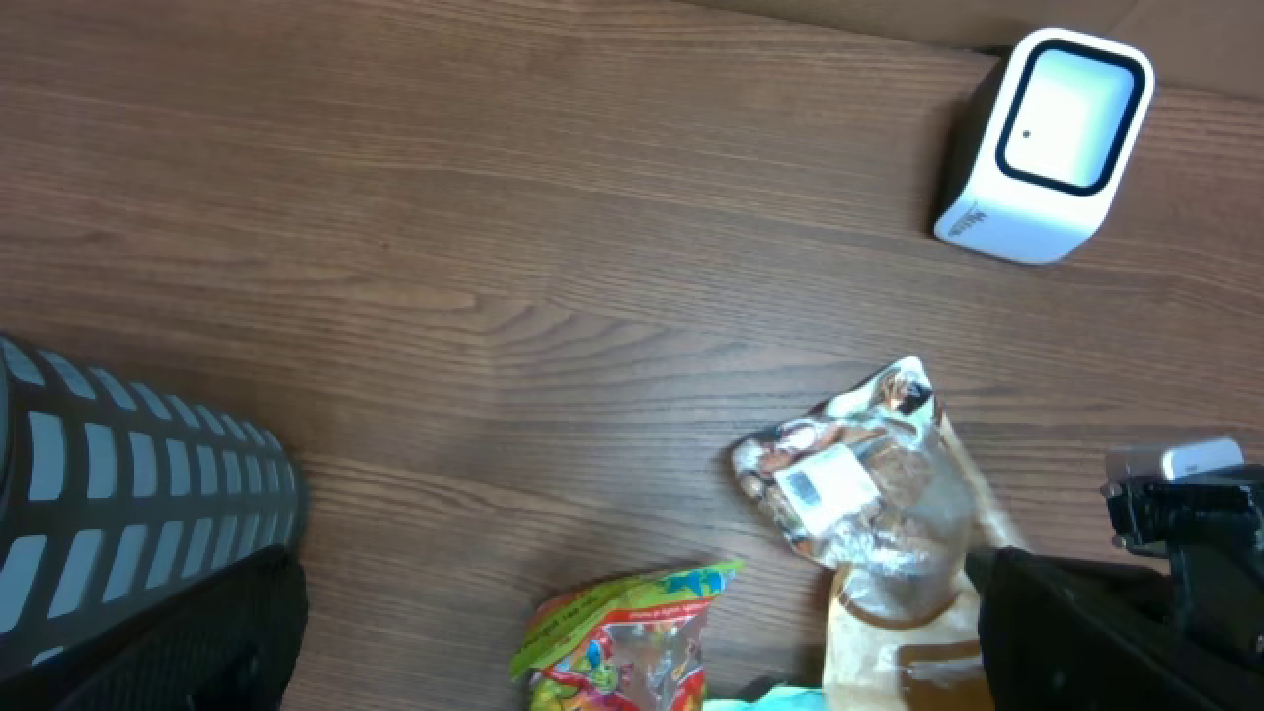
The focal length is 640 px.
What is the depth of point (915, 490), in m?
0.42
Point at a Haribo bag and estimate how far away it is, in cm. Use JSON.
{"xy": [623, 642], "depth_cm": 35.6}
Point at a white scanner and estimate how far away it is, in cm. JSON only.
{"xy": [1043, 145], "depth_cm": 39.7}
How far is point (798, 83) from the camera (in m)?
0.48
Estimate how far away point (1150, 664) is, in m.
0.06
